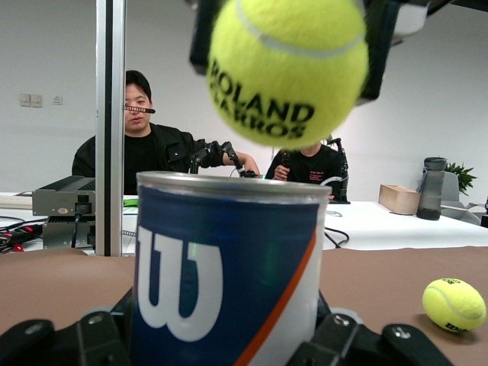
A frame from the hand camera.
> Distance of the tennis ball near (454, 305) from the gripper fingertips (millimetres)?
354 mm
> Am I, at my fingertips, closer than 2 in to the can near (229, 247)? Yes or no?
No
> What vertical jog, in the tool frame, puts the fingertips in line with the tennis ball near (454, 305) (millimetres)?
Down by 106 mm
